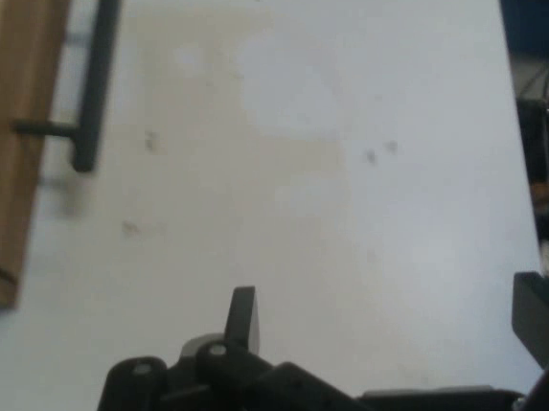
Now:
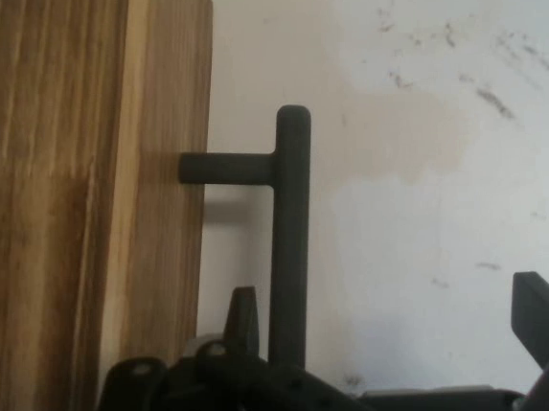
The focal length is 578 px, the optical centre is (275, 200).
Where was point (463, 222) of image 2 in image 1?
[226, 54]
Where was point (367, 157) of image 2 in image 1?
[174, 16]
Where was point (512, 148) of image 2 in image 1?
[258, 17]
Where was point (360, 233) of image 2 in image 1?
[165, 56]
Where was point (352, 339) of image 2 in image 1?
[153, 112]
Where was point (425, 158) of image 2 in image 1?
[208, 19]
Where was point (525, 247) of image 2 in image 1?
[260, 69]
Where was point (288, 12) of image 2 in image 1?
out of view
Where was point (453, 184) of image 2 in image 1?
[223, 34]
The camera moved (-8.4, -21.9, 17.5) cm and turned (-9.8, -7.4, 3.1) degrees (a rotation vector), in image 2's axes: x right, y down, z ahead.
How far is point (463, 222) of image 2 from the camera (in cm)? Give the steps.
Match in image 1: (226, 54)
Lens distortion: small
Corrected for the turn = (226, 54) rotated by (9.8, 7.4, -3.1) degrees = (289, -55)
Disparity in y = -55 − 222 = -277 px
Pixels from centre = -55 − 200 = -255 px
Depth = (focal length × move down − pixels from centre × move ahead) ÷ disparity = (578 × (-21.9) − (-255) × 17.5) ÷ (-277) = (-12658.2 − (-4462.5)) ÷ (-277) = -8195.7 ÷ (-277) = 29.6 cm
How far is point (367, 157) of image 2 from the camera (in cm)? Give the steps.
Match in image 1: (174, 16)
Lens distortion: small
Corrected for the turn = (174, 16) rotated by (9.8, 7.4, -3.1) degrees = (232, -92)
Disparity in y = -92 − 157 = -249 px
Pixels from centre = -92 − 200 = -292 px
Depth = (focal length × move down − pixels from centre × move ahead) ÷ disparity = (578 × (-21.9) − (-292) × 17.5) ÷ (-249) = (-12658.2 − (-5110)) ÷ (-249) = -7548.2 ÷ (-249) = 30.3 cm
